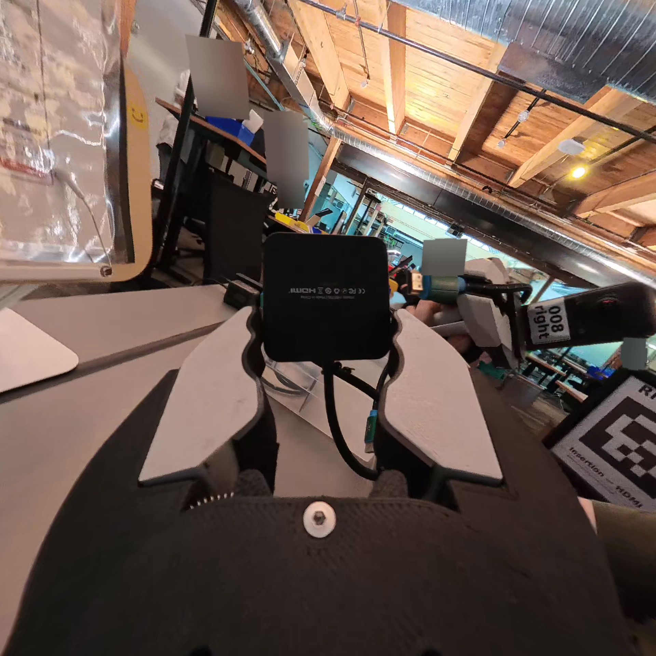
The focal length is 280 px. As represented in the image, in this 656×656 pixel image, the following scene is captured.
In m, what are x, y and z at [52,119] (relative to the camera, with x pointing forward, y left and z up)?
(0.239, 0.240, 0.182)

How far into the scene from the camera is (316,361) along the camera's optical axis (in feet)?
0.422

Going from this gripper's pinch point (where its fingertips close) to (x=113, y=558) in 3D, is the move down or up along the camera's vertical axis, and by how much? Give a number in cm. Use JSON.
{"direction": "down", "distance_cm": 4.8}

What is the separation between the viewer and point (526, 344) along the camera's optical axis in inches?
10.46

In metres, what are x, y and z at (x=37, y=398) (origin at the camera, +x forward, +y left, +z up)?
(0.283, 0.299, -0.073)

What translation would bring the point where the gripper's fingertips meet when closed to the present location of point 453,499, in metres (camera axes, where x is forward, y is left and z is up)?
(-0.087, -0.027, -0.044)

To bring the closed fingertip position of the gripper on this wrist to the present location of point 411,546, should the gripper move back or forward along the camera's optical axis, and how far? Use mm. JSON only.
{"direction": "back", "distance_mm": 98}

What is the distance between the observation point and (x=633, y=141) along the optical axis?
3.281m

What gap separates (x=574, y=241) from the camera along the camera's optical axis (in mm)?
4930

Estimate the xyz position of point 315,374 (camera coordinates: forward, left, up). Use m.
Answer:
(0.419, 0.019, -0.071)

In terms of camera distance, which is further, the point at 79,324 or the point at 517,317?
the point at 79,324

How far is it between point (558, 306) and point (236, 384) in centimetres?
29.0

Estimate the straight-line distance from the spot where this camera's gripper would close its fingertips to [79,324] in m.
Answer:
0.449

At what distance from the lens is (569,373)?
4782mm

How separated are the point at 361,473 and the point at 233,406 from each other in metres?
0.102

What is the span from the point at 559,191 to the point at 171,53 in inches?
266.72

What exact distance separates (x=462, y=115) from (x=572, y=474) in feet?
17.686

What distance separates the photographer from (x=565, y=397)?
13.149ft

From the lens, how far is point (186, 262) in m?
2.917

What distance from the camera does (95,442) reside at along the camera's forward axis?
0.273m

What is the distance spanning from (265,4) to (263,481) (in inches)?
235.58

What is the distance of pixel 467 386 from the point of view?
0.084 m

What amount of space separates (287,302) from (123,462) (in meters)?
0.082

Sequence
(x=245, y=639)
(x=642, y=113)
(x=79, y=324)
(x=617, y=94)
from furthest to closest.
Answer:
(x=642, y=113) > (x=617, y=94) > (x=79, y=324) > (x=245, y=639)

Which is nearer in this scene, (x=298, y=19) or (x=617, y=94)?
(x=617, y=94)

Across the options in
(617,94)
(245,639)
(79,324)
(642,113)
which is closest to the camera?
(245,639)

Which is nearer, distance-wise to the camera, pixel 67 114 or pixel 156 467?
pixel 156 467
